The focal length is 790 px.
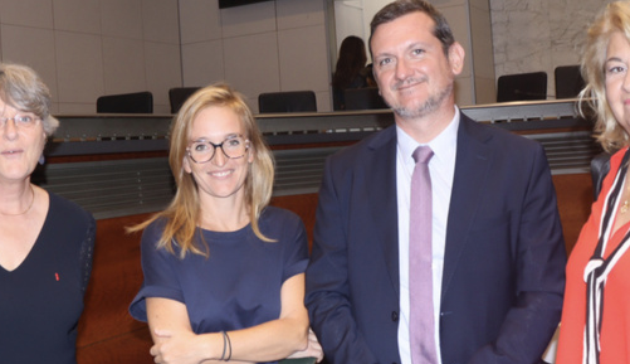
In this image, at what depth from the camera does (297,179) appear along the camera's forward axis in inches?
192

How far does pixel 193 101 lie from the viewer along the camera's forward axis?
2073 mm

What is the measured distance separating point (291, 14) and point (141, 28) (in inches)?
72.8

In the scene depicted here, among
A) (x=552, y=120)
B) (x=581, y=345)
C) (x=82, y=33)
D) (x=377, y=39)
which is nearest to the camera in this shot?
(x=581, y=345)

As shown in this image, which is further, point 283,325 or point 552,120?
point 552,120

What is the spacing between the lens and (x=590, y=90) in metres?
2.00

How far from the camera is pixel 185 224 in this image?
2.04 meters

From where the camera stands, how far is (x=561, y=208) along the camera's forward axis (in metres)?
5.22

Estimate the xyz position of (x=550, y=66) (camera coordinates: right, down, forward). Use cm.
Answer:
(251, -123, 884)

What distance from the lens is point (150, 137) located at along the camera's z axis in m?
3.99

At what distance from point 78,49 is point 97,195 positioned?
5678 mm

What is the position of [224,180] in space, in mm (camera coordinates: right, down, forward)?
(-232, -3, 2020)

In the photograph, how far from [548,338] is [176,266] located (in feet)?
2.98

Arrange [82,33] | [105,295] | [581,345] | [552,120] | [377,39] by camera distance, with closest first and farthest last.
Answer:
[581,345] → [377,39] → [105,295] → [552,120] → [82,33]

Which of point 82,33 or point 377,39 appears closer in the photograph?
point 377,39

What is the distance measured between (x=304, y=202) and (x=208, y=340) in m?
3.05

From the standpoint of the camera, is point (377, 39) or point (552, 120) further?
point (552, 120)

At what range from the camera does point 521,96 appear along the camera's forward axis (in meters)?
6.74

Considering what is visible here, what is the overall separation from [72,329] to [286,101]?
446 cm

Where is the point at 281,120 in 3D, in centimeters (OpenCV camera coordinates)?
(-21, -38, 488)

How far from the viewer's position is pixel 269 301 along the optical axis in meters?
2.00

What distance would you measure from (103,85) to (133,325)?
19.4 feet

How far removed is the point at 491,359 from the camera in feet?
5.94
